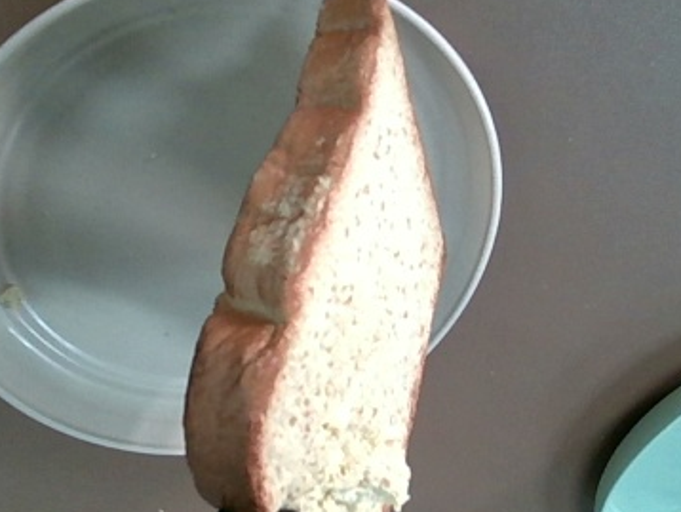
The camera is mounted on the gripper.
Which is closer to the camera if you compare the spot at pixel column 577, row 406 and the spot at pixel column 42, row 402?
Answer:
the spot at pixel column 42, row 402
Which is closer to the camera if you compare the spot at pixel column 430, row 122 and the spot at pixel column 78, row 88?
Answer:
the spot at pixel column 78, row 88
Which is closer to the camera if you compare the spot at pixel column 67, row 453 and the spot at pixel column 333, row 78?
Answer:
the spot at pixel column 333, row 78
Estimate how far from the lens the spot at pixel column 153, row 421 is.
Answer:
about 29.4 cm
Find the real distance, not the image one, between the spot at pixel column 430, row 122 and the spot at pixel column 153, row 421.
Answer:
about 16.0 cm
